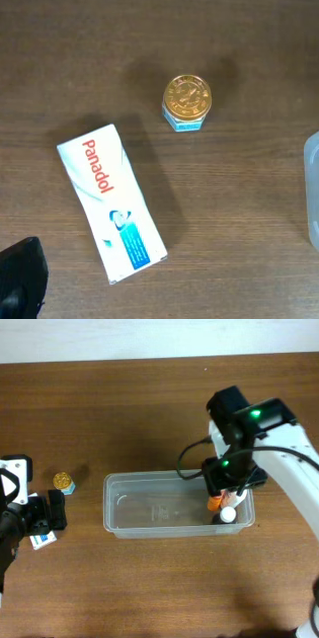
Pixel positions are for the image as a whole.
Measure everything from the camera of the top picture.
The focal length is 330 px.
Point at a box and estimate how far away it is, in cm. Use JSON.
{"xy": [110, 203], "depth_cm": 26.5}
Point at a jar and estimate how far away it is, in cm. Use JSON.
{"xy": [187, 101], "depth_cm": 27.1}
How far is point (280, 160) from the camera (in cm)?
32.0
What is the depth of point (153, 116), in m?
0.318
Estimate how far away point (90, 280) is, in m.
0.280
